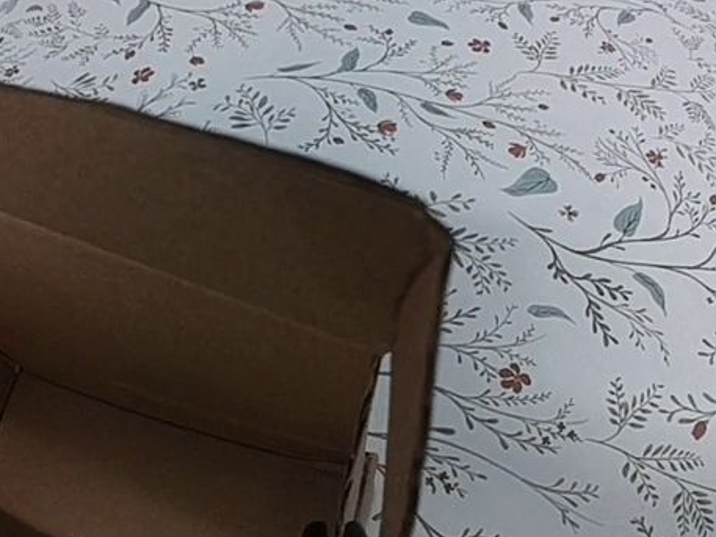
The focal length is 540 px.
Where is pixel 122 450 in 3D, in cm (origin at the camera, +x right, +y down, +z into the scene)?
(-9.9, 7.8, 20.3)

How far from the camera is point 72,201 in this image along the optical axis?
91mm

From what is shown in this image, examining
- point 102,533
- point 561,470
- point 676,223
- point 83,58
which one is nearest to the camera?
point 102,533

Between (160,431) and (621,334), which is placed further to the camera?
(621,334)

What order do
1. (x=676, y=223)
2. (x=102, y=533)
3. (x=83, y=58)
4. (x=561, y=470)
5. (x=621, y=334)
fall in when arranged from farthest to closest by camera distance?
1. (x=83, y=58)
2. (x=676, y=223)
3. (x=621, y=334)
4. (x=561, y=470)
5. (x=102, y=533)

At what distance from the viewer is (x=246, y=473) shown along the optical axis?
0.665 ft

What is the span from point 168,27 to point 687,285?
1.282ft

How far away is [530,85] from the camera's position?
0.329 metres

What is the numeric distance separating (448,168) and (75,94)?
257 mm

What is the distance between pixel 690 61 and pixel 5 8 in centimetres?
61.9

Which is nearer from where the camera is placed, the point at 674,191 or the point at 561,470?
the point at 561,470

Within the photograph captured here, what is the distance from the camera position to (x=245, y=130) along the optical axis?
304 millimetres

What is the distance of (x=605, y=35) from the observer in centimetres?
36.7

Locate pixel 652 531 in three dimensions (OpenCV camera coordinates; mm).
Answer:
(133, 117, 195)

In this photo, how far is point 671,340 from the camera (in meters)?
0.241

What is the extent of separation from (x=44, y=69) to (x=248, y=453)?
12.94 inches

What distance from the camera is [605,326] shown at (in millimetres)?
245

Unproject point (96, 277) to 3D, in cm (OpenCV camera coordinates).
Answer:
(-6.0, 0.2, 11.3)

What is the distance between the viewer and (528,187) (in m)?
0.286

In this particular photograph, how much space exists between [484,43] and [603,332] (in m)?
0.221

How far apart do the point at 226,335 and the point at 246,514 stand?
114 millimetres

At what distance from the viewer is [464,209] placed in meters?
0.277

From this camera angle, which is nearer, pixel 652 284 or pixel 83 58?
pixel 652 284
